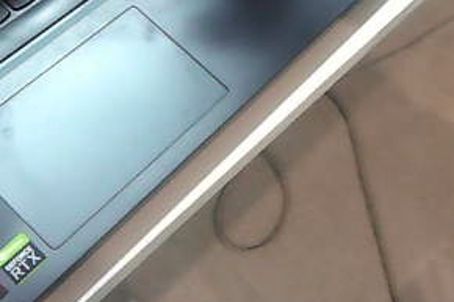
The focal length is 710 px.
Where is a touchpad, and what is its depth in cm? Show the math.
Location: (86, 119)
Edge pixels: (3, 197), (173, 44)
Size in pixels = sqrt((173 - 3)**2 + (197 - 44)**2) = 229 px
Physical size ~ 11.8 cm
Distance = focal length * physical size / size in pixels = 710 * 11.8 / 229 = 36.6 cm
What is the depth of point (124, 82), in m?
0.38
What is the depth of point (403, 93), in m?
1.31
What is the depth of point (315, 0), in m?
0.42
